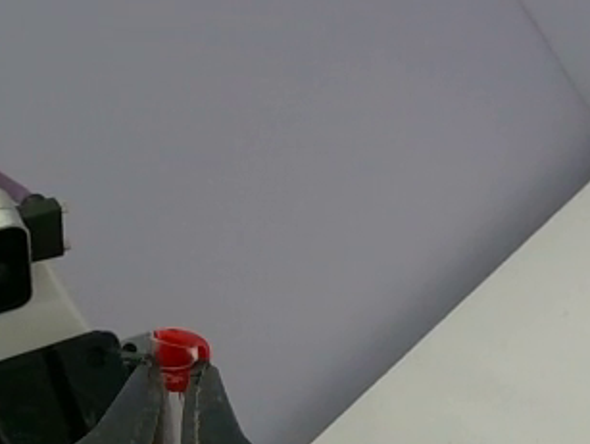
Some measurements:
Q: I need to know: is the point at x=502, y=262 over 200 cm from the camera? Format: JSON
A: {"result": false}
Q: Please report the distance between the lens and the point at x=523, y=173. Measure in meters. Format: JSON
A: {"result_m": 0.953}
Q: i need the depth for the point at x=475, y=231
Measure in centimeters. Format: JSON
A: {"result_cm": 93.0}
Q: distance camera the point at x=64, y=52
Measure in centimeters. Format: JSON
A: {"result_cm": 75.4}
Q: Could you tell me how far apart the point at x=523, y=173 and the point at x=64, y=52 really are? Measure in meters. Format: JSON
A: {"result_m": 0.555}
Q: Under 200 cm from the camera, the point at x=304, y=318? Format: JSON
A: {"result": true}
